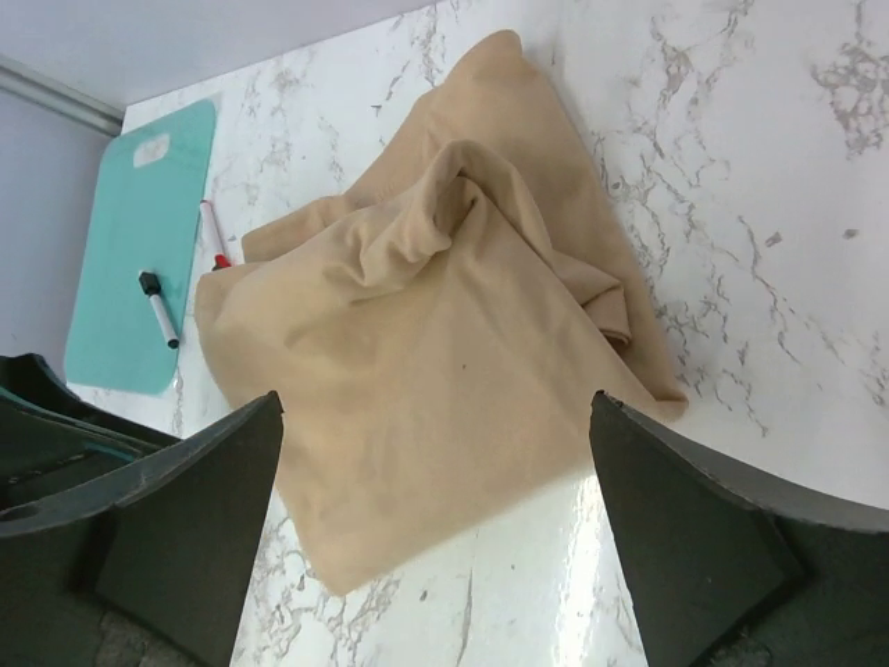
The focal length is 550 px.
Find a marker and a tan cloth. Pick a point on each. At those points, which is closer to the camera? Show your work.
Marker: at (149, 281), depth ≈ 54.0 cm
Tan cloth: at (434, 316), depth ≈ 26.4 cm
Depths: 26.4 < 54.0
Answer: tan cloth
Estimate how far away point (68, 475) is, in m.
0.260
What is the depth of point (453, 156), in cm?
23.2
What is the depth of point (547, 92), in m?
0.295
